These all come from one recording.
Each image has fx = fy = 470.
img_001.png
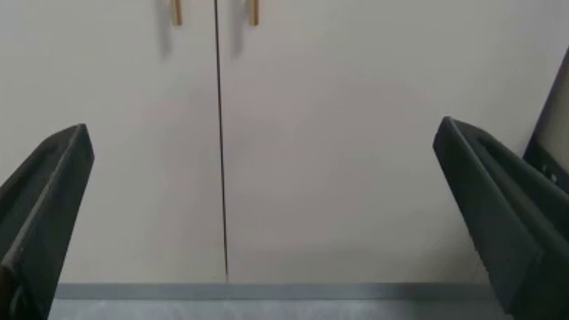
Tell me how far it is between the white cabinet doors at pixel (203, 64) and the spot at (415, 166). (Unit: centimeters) 32.4 cm
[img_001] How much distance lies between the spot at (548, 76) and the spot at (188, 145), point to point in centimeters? 44.9 cm
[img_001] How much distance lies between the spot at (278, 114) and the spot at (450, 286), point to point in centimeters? 54.4 cm
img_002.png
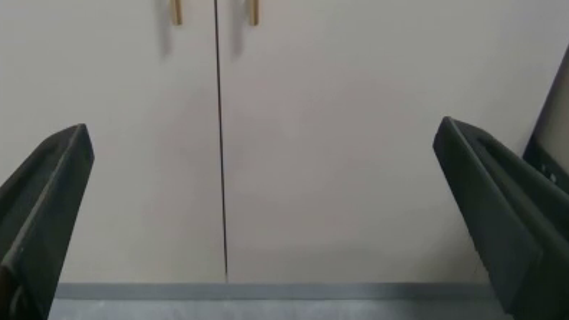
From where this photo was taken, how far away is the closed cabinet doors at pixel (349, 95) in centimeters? 58.6 cm
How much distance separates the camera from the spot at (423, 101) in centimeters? 60.0 cm
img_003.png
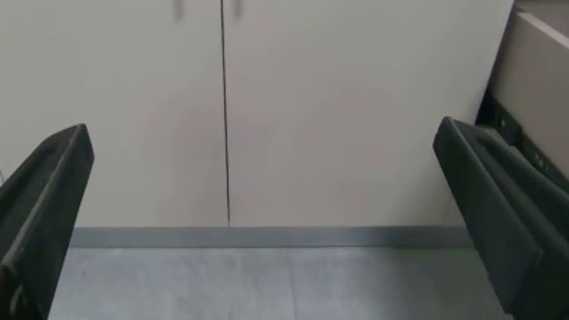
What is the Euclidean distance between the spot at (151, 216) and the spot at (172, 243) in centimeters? 14.5 cm
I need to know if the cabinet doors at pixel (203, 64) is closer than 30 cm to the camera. no
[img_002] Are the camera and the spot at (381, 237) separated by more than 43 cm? yes
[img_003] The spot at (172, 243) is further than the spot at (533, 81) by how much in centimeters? 32.1 cm
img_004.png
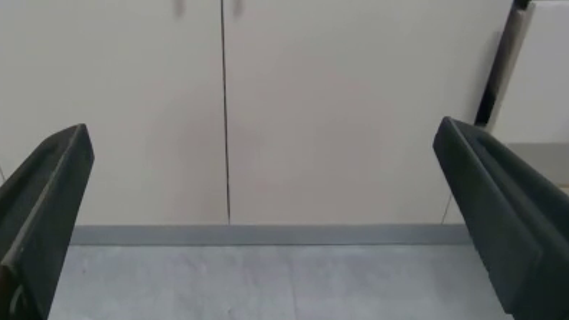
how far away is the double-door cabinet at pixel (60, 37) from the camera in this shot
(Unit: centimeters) 65.0 cm
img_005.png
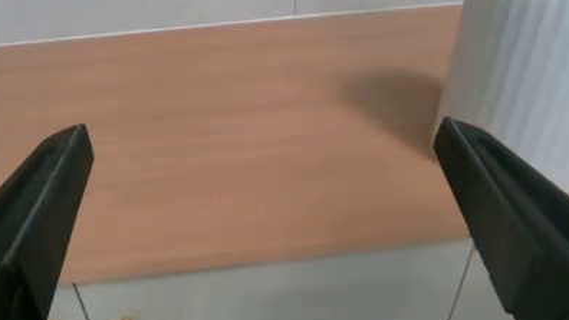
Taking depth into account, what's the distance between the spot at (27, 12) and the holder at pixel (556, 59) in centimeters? 80.7 cm
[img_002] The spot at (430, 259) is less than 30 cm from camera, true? no
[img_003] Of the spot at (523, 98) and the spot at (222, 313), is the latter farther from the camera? yes
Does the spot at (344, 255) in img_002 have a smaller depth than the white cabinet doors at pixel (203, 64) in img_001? no
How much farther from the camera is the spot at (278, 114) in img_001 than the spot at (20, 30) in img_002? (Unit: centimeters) 9.9 cm
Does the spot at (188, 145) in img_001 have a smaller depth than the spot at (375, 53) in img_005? yes
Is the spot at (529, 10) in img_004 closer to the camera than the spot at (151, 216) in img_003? yes
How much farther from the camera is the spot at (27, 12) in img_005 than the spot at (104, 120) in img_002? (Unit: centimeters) 21.7 cm
